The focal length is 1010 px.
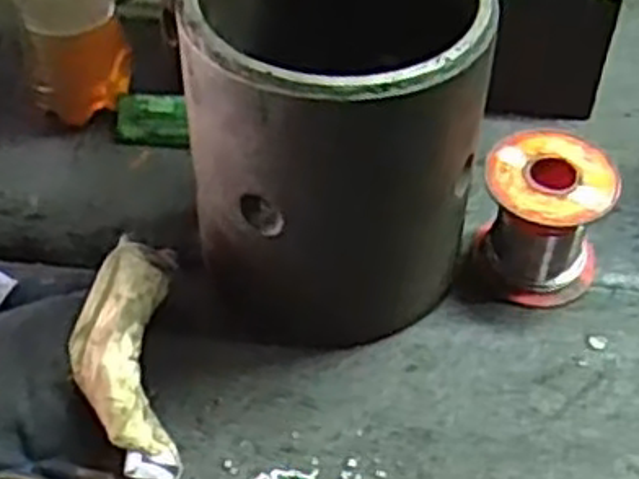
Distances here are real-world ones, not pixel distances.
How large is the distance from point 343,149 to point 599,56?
0.21m

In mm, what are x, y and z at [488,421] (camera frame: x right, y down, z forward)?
(65, 70, 388)

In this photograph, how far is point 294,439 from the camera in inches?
15.16

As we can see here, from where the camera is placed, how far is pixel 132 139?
0.49 meters

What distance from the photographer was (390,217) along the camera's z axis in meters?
0.37

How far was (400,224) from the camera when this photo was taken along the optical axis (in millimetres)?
372

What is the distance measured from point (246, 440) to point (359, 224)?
0.10 meters

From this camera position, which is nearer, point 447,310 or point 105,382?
point 105,382

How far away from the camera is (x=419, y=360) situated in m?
0.41

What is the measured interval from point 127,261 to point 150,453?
7.4cm

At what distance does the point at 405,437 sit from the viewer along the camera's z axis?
1.262 feet

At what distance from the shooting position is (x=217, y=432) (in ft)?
1.26

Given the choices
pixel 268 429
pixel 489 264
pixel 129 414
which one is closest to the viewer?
pixel 129 414

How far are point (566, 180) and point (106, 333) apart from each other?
0.19 m

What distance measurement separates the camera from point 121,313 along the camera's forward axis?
36.7 cm

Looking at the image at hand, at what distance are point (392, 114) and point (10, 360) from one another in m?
0.17

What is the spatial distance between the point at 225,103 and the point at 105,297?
3.64 inches

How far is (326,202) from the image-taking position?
0.35 metres

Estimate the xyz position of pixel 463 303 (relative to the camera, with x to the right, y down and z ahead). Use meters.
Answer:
(0.061, 0.027, 0.428)

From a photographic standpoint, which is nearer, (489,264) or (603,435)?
(603,435)

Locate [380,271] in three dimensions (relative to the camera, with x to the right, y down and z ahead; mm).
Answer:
(24, 12, 389)

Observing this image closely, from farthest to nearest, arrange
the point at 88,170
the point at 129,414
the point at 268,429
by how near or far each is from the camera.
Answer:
the point at 88,170 > the point at 268,429 > the point at 129,414

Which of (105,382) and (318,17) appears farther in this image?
(318,17)
